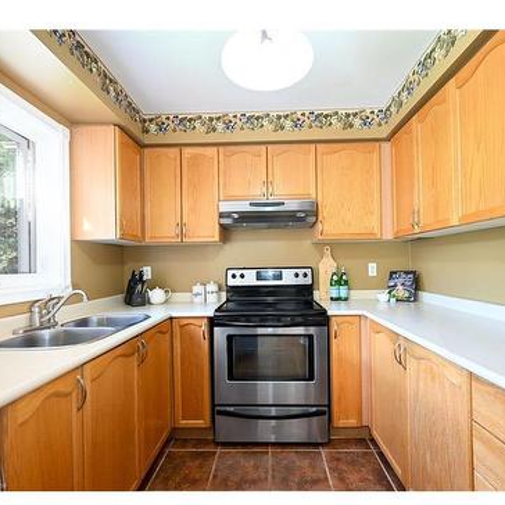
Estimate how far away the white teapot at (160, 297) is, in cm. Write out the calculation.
Opposite edges: (147, 294), (170, 294)
Physical size ≈ 19.4 cm
Apparent size = 170 - 147 = 23 px
Focal length ≈ 300 px
Distance = focal length · physical size / apparent size = 300 · 19.4 / 23 = 253.0 cm
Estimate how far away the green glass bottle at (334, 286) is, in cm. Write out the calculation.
Opposite edges: (336, 269), (336, 300)
Physical size ≈ 26.6 cm
Apparent size = 300 - 269 = 31 px
Distance = focal length · physical size / apparent size = 300 · 26.6 / 31 = 257.4 cm
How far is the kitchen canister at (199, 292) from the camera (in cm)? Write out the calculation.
Opposite edges: (198, 282), (198, 303)
Physical size ≈ 18.3 cm
Apparent size = 303 - 282 = 21 px
Distance = focal length · physical size / apparent size = 300 · 18.3 / 21 = 261.4 cm
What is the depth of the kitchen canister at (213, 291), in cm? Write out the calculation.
Opposite edges: (211, 280), (212, 303)
Physical size ≈ 19.3 cm
Apparent size = √((212 - 211)² + (303 - 280)²) = 23 px
Distance = focal length · physical size / apparent size = 300 · 19.3 / 23 = 251.7 cm
